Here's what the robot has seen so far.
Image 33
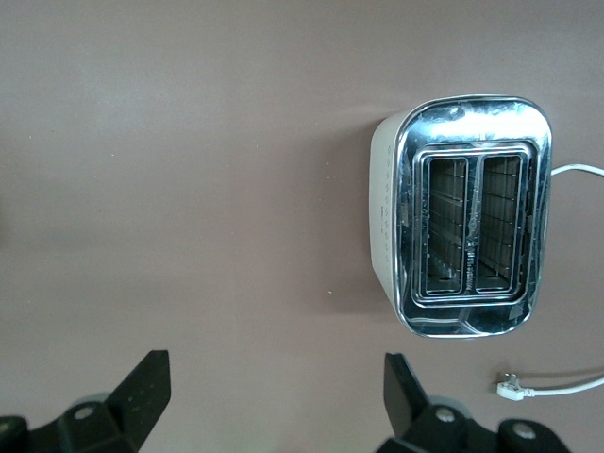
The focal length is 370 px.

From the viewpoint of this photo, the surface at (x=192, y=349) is 59 cm away.
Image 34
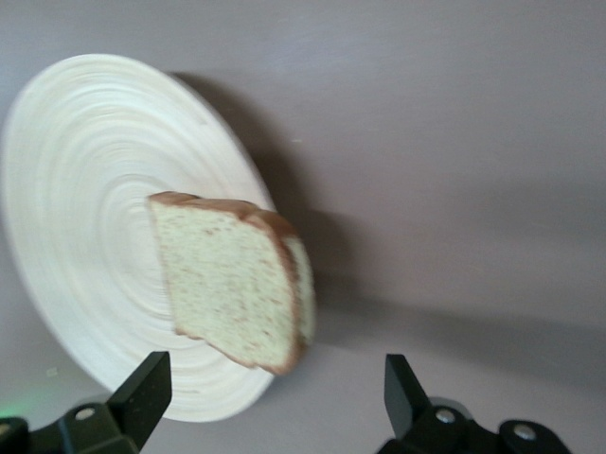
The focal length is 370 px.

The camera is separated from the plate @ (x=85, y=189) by 30 cm.
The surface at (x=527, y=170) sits 19 cm from the camera.
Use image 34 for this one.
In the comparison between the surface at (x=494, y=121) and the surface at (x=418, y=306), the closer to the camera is the surface at (x=494, y=121).
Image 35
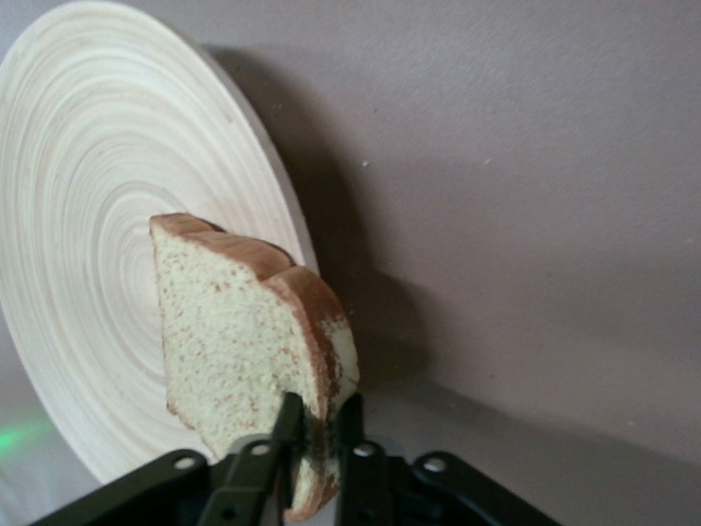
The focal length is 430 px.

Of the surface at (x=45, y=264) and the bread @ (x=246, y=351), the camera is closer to the bread @ (x=246, y=351).
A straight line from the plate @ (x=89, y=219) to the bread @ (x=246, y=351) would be 17 cm long.
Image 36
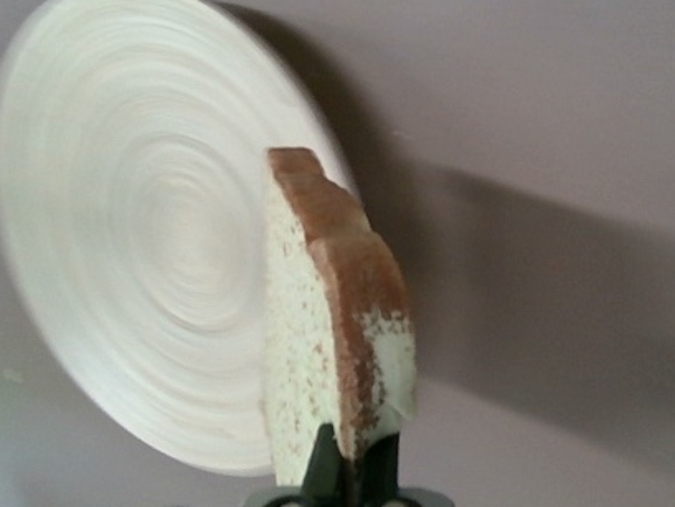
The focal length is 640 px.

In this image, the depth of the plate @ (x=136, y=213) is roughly 41 cm.
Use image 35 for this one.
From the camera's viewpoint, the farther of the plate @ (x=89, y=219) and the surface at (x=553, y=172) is the plate @ (x=89, y=219).
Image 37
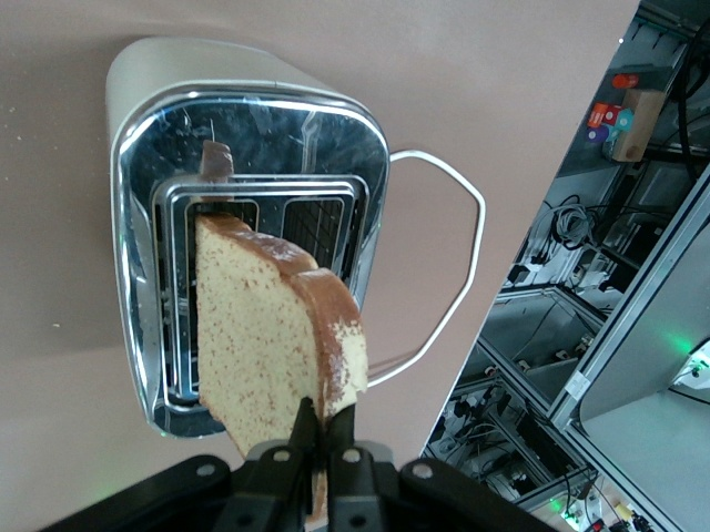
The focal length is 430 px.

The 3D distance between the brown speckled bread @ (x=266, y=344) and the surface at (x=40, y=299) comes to 32 cm.
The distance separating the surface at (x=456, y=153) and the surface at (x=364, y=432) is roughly 51 cm.
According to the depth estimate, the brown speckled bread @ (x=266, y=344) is 18 cm from the camera.
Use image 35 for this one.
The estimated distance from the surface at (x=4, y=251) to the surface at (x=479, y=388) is 32 cm.
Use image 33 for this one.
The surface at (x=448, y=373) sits 59 cm from the camera.
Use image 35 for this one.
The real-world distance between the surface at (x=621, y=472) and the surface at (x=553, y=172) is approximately 11 cm.
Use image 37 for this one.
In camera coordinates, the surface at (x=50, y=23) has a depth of 29 cm.
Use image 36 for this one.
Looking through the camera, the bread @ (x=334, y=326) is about 15 cm away.
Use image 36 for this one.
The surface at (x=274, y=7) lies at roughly 34 cm from the camera.
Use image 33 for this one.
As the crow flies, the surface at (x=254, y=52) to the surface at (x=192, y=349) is 46 cm.
